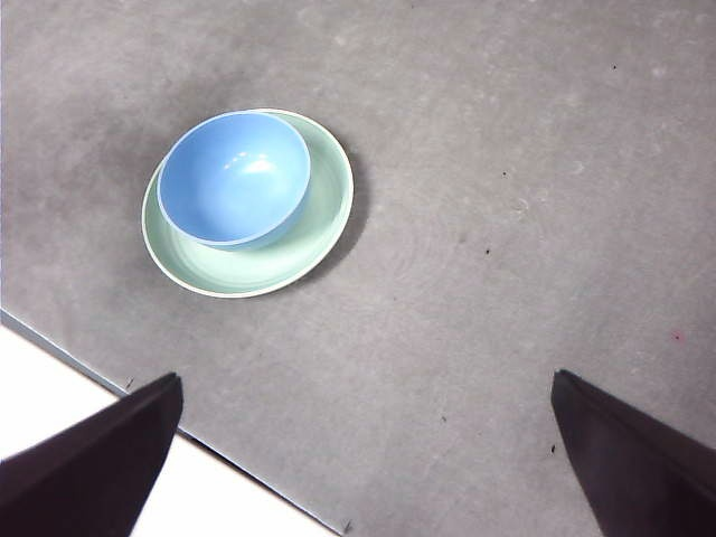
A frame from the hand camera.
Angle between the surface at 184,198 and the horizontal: 66 degrees
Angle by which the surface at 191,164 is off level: 67 degrees
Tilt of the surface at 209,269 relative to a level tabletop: 9 degrees
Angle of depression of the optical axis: 66 degrees
